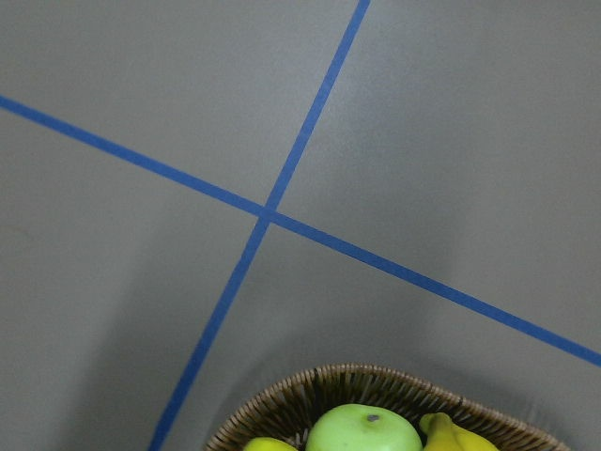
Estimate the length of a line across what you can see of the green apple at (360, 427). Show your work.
Physical size ≈ 6.2 cm
Edge pixels: (314, 427), (412, 427)
Size in pixels = 412 - 314 = 98 px
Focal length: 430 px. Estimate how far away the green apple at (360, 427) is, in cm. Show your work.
Depth = focal length * physical size / size in pixels = 430 * 6.2 / 98 = 27.2 cm
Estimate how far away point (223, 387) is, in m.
0.33
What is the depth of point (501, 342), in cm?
35.5
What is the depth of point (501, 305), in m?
0.36
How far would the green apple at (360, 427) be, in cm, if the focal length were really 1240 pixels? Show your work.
Depth = focal length * physical size / size in pixels = 1240 * 6.2 / 98 = 78.4 cm
